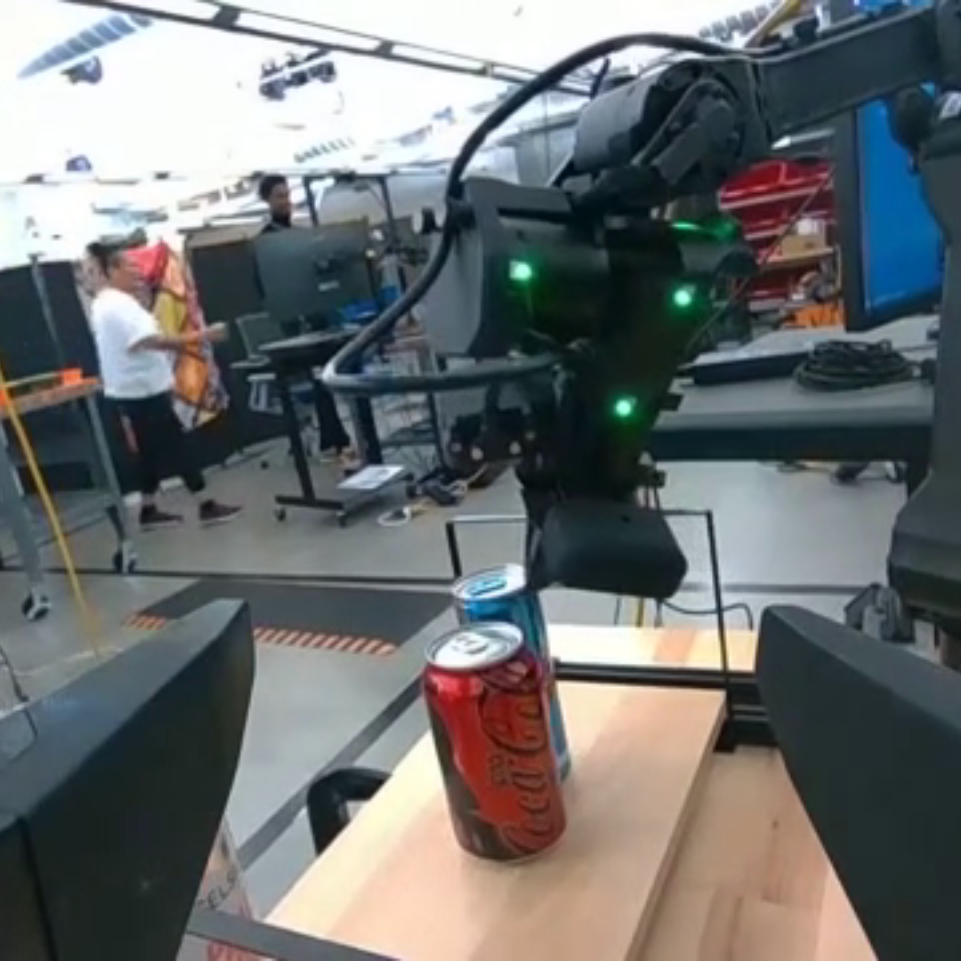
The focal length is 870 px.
Along where the gripper points, the separation between its tips and the blue can at 489,591 is 37.1 cm.
